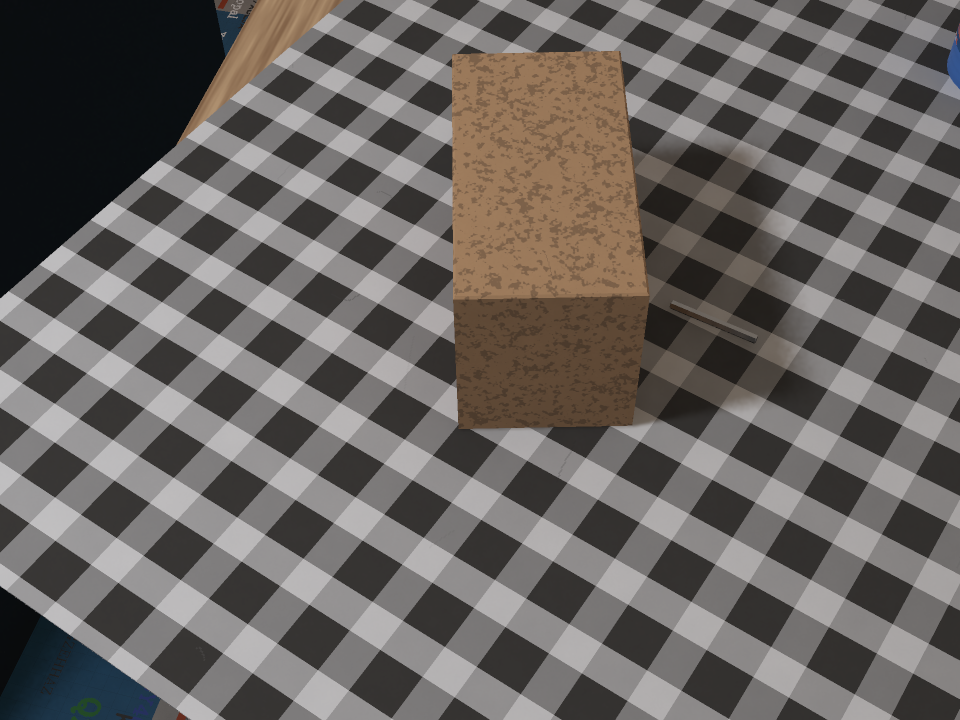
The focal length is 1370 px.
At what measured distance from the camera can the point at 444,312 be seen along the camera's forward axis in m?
0.534

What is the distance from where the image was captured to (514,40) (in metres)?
0.633

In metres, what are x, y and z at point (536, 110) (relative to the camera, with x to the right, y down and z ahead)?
(0.020, -0.090, 0.494)

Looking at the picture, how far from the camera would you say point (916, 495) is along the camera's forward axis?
0.481 meters

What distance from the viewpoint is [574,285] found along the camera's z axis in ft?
1.453

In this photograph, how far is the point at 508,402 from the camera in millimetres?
486

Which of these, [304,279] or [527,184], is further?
[304,279]

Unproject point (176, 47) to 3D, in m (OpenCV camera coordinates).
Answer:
(-0.299, -0.308, 1.349)

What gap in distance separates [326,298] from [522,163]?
107 millimetres

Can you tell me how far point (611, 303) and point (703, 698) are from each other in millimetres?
130

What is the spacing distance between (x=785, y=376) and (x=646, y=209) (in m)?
0.098

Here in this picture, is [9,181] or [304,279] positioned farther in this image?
[9,181]

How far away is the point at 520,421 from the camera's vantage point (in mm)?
496

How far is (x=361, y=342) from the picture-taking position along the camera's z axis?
1.723 ft

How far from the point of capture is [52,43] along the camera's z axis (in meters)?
1.114

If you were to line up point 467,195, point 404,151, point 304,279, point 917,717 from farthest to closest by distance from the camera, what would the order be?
point 404,151 > point 304,279 > point 467,195 > point 917,717

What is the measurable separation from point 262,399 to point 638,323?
5.81 inches
